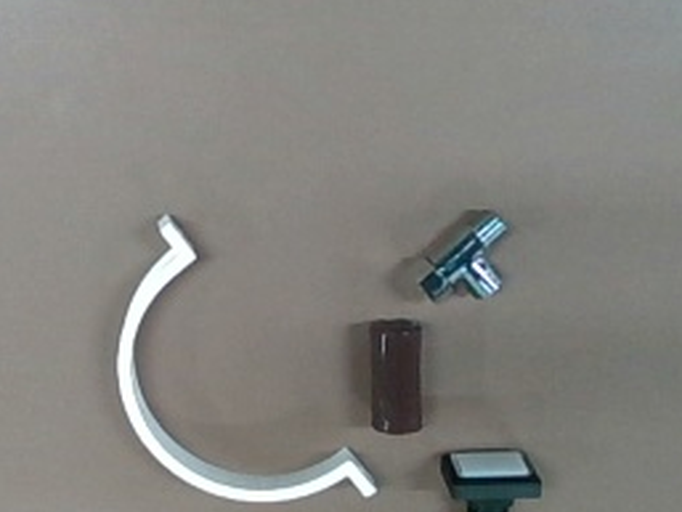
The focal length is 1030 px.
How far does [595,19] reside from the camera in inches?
23.52

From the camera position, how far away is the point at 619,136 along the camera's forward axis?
0.611 metres

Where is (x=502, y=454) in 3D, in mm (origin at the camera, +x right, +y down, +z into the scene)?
(92, 116, 627)

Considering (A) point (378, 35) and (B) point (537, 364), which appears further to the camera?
(B) point (537, 364)

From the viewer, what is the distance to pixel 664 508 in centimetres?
65.6

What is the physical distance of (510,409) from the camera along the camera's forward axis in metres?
0.633

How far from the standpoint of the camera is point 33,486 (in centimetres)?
60.6

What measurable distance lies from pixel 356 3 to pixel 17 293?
0.255m

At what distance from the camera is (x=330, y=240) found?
1.972ft

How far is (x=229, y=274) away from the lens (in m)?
0.597

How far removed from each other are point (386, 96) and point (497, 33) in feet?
0.231

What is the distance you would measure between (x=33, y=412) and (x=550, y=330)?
1.012 feet

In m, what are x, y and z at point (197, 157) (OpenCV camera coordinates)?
(-0.082, -0.056, 0.583)

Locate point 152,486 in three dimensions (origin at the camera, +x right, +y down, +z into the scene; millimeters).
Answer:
(-114, 139, 615)

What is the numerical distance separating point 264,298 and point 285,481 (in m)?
0.109

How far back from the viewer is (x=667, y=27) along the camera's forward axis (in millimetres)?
603

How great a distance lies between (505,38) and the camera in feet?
1.946

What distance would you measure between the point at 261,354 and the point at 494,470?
0.149m

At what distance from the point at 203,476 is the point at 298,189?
0.176 meters
